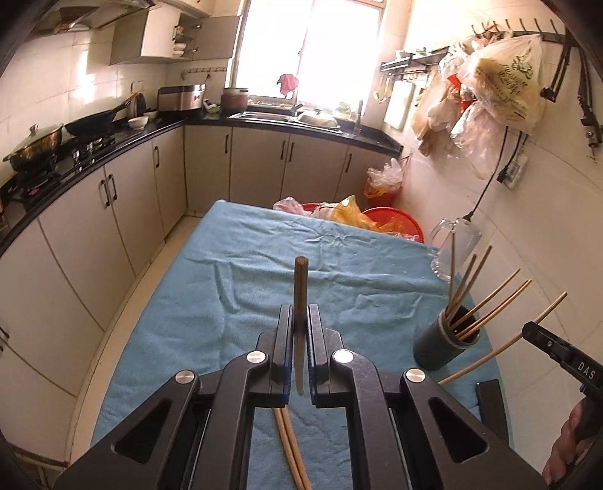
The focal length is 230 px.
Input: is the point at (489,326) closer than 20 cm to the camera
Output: no
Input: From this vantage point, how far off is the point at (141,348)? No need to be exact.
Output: 26 cm
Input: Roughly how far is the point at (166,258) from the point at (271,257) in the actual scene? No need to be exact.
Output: 119 cm
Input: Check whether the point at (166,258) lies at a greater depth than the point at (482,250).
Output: yes
